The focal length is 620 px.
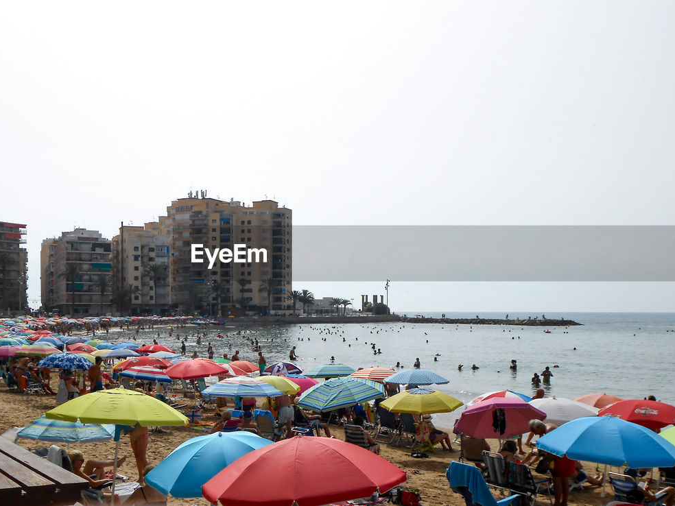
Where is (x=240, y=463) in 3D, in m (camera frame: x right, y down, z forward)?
(-0.82, 1.78, 5.25)

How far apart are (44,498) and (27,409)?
1432 centimetres

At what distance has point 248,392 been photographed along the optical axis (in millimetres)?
12803

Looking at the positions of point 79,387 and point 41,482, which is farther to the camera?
point 79,387

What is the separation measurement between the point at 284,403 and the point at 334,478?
30.5 ft

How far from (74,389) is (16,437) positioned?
31.4 ft

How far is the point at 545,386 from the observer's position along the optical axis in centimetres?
3532

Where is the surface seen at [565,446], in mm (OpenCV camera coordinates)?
(2844, 2423, 7975)

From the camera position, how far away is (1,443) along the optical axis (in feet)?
16.5

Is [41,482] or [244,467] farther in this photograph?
[244,467]

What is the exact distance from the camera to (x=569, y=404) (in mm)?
12660

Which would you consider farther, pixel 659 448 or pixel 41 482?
pixel 659 448

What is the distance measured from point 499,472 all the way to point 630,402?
388 centimetres

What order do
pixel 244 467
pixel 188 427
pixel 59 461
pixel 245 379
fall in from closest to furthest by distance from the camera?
pixel 244 467, pixel 59 461, pixel 245 379, pixel 188 427

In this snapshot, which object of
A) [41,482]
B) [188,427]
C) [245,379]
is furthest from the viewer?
[188,427]

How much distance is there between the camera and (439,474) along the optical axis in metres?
12.5

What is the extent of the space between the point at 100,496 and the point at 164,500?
0.78 metres

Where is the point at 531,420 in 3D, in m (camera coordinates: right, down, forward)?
(3.32, 2.87, 10.88)

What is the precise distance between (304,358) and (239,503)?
51.5m

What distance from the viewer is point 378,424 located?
16.3m

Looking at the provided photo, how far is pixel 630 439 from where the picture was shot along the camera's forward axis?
7.88 metres

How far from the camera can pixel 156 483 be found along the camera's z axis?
621 cm

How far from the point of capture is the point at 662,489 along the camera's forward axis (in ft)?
32.7
